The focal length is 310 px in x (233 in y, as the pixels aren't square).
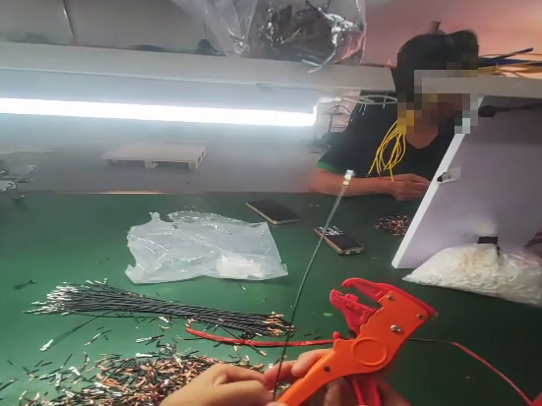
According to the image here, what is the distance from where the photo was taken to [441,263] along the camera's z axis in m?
0.484

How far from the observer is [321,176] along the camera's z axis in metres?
1.015

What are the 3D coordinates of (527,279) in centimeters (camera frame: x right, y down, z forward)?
(37.3, 14.7, 43.3)

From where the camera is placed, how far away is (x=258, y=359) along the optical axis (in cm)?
31.0

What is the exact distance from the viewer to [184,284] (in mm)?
464

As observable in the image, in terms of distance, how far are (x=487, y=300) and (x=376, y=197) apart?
541mm

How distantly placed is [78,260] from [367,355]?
1.695 ft

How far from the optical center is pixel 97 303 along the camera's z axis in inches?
15.32

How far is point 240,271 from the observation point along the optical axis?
470 mm

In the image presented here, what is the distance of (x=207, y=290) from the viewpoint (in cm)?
44.7

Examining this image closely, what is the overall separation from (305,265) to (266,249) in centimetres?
8.6

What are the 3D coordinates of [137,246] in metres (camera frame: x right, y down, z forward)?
(-0.221, 0.097, 0.503)

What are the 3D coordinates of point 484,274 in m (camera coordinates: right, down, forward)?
(0.314, 0.139, 0.440)

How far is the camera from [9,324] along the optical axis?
1.139 feet

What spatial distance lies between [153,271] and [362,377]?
14.57 inches

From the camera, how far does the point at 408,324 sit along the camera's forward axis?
200 mm
